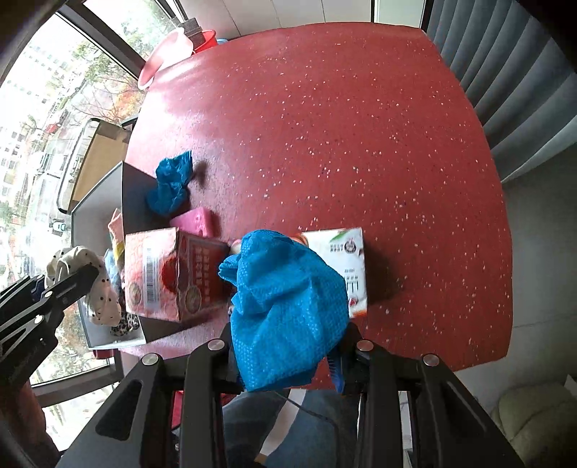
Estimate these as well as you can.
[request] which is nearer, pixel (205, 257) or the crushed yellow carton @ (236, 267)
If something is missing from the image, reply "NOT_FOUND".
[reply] NOT_FOUND
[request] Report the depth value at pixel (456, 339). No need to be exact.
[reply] About 25 cm
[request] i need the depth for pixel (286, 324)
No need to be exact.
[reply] About 7 cm
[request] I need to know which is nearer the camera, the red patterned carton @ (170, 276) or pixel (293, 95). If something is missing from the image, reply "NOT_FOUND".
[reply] The red patterned carton @ (170, 276)
